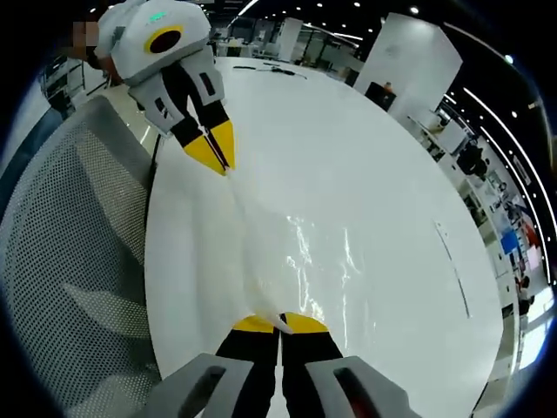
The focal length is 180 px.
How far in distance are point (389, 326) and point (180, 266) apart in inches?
10.65

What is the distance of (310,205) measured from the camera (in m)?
0.262

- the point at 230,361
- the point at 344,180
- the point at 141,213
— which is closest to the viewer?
the point at 230,361

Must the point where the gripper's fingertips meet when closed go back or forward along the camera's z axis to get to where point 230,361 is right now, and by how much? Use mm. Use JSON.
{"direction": "back", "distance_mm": 76}

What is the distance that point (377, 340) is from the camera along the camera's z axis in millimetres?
173

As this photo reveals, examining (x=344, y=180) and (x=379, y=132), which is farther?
(x=379, y=132)

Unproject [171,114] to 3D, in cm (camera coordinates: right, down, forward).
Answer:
(-9.6, -9.7, 12.3)

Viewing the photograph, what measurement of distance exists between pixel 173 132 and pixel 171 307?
0.550 ft

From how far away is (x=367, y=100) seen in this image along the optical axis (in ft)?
3.160

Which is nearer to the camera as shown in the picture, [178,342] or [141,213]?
[178,342]

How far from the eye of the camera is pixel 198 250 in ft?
0.613

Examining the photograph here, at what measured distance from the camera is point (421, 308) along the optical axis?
210 millimetres

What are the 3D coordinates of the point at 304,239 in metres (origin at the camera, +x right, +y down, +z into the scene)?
(0.031, 0.021, 0.228)

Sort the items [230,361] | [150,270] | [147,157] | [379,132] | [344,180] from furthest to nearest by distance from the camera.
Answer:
[379,132] > [344,180] > [147,157] > [150,270] > [230,361]

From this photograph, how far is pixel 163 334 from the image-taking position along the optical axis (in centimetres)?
12.8

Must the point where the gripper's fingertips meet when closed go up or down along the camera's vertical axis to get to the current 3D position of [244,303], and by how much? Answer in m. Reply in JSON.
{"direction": "down", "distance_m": 0.026}

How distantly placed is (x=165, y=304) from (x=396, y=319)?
0.288m

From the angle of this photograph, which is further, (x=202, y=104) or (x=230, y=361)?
(x=202, y=104)

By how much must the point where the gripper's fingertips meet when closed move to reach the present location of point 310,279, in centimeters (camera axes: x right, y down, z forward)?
(2.4, 1.0, 7.3)

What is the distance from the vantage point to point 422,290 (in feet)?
0.755

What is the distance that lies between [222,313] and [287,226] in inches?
5.13

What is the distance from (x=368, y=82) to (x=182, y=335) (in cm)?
273.8

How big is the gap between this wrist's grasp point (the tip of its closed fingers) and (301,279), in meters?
0.072

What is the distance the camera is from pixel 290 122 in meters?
0.399

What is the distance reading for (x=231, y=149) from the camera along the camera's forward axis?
16.1 cm

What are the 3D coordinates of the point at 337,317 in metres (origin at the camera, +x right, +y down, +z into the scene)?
(0.066, 0.108, 0.182)

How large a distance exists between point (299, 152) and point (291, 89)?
48.6 cm
